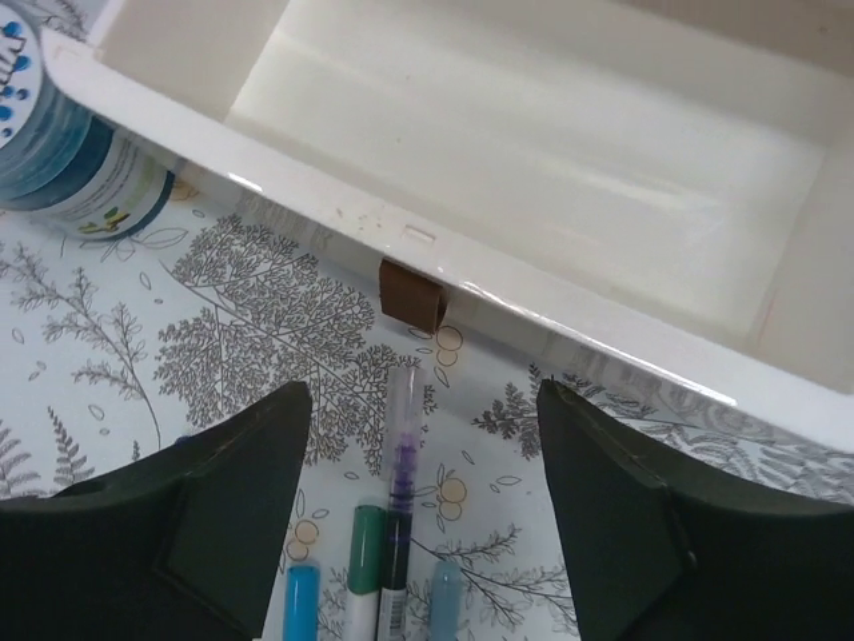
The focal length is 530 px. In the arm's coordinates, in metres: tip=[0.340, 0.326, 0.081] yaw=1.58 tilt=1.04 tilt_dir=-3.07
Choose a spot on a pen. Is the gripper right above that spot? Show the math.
Pen: pixel (404, 407)
Spot straight below the gripper: (439, 399)
Offset right in the image ≈ -0.012 m
Offset up in the image ≈ -0.004 m
Image right, in the arm's axes = (cos(yaw), sin(yaw)) = (cos(1.58), sin(1.58)) = (-0.009, 1.000)
Image up, in the arm's axes = (-sin(yaw), cos(yaw)) = (-1.000, -0.009)
Move = offset right × image right + offset up × image up = -0.012 × (-0.009, 1.000) + (-0.004) × (-1.000, -0.009) = (0.004, -0.012) m
New position = tip + move = (0.340, 0.326) + (0.004, -0.012) = (0.344, 0.314) m
Distance to move = √(0.004² + (-0.012)²) = 0.013 m
Lined up (within 0.02 m)? 0.013 < 0.02, so yes
